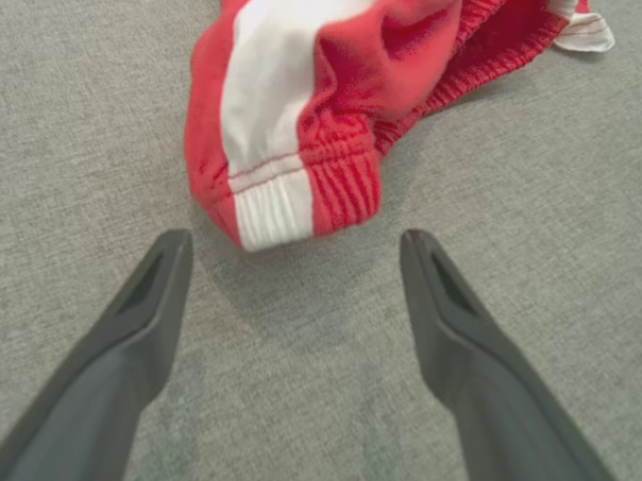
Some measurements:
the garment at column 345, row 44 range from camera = 4.1 in
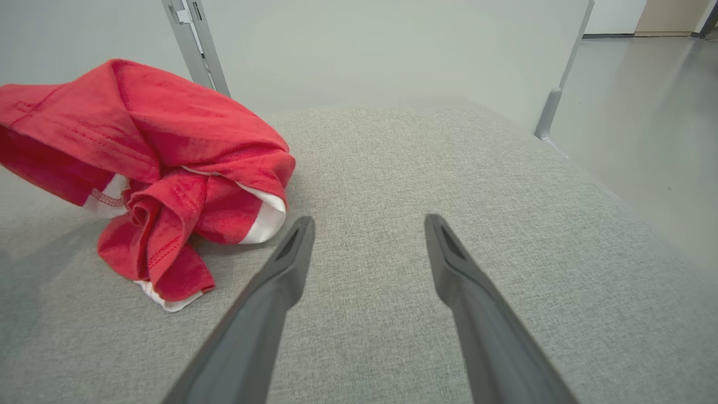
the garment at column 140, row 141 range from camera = 6.3 in
